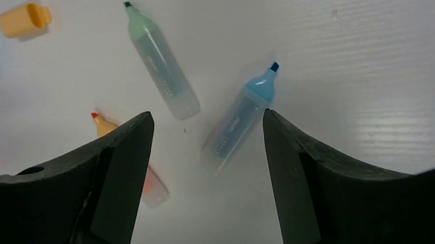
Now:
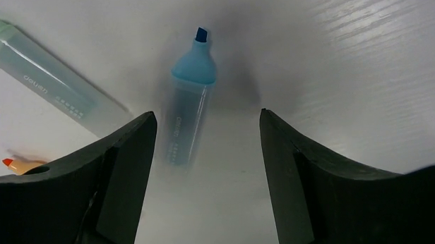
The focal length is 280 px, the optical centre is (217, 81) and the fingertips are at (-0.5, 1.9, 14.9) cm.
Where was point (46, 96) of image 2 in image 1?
[154, 74]
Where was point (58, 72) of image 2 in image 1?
[168, 62]
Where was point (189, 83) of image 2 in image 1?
[255, 95]
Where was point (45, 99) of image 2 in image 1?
[152, 76]
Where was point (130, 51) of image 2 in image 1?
[221, 62]
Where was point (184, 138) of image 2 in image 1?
[234, 135]
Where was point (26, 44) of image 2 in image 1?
[158, 38]
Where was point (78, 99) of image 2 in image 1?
[173, 84]
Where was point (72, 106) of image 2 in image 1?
[168, 87]
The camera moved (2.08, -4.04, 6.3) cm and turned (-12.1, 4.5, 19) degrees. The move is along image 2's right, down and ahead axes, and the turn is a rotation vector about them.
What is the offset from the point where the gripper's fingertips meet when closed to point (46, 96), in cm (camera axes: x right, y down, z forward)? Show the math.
Match in image 1: (154, 74)
Lens distortion: small
Without the rotation = (154, 74) rotated by (12.1, -4.5, -19) degrees = (120, 40)
Disparity in x = 120 − 46 = 74 px
Pixels from centre = 120 − 217 = -97 px
Depth = (focal length × move right − pixels from centre × move ahead) ÷ disparity = (280 × 2.08 − (-97) × 6.3) ÷ 74 = (582.4 − (-611.1)) ÷ 74 = 1193.5 ÷ 74 = 16.1 cm
Right of the camera = (x − centre x) × depth ÷ focal length = (46 − 217) × 16.1 ÷ 280 = -9.8 cm
Down from the camera = (y − centre y) × depth ÷ focal length = (96 − 81) × 16.1 ÷ 280 = 0.9 cm
Offset = (right, down, depth) − fingertips = (-9.8, 0.9, 16.1) − (-0.5, 1.9, 14.9) = (-9.3, -1.0, 1.2) cm
Between the fingers? no
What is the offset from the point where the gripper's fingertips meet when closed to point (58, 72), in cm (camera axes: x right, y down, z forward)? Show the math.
Match in image 1: (168, 62)
Lens distortion: small
Without the rotation = (168, 62) rotated by (12.1, -4.5, -19) degrees = (130, 23)
Disparity in x = 130 − 58 = 72 px
Pixels from centre = 130 − 217 = -87 px
Depth = (focal length × move right − pixels from centre × move ahead) ÷ disparity = (280 × 2.08 − (-87) × 6.3) ÷ 72 = (582.4 − (-548.1)) ÷ 72 = 1130.5 ÷ 72 = 15.7 cm
Right of the camera = (x − centre x) × depth ÷ focal length = (58 − 217) × 15.7 ÷ 280 = -8.9 cm
Down from the camera = (y − centre y) × depth ÷ focal length = (72 − 81) × 15.7 ÷ 280 = -0.5 cm
Offset = (right, down, depth) − fingertips = (-8.9, -0.5, 15.7) − (-0.5, 1.9, 14.9) = (-8.4, -2.4, 0.8) cm
Between the fingers? no
